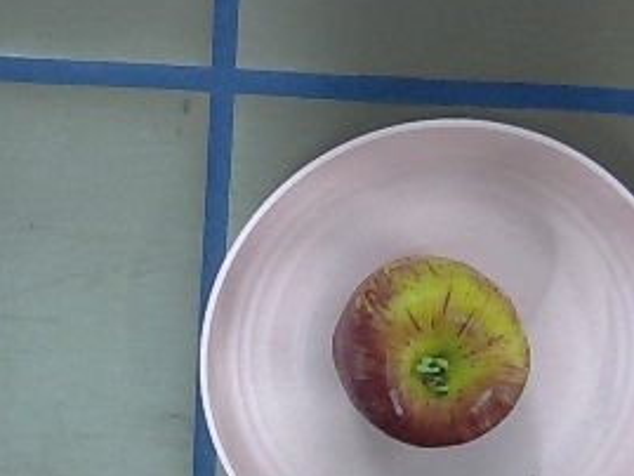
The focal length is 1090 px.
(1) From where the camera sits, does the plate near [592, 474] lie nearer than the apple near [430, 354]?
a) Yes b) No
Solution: b
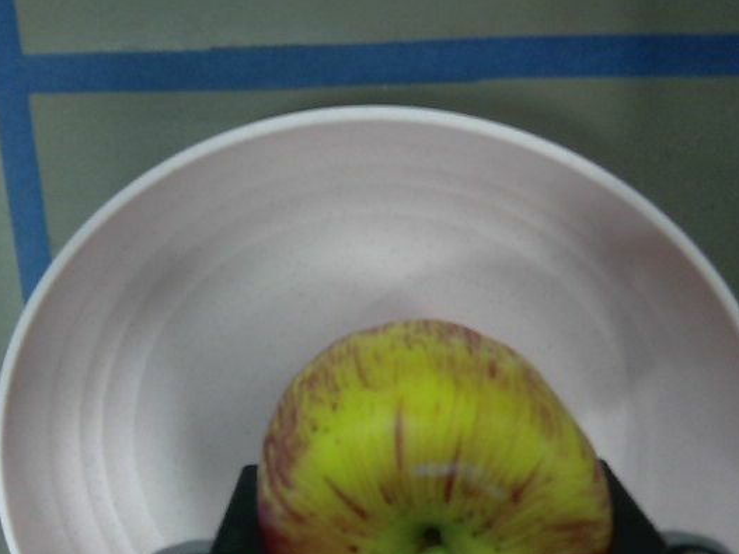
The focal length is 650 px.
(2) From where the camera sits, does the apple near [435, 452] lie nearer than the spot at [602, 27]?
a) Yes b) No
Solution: a
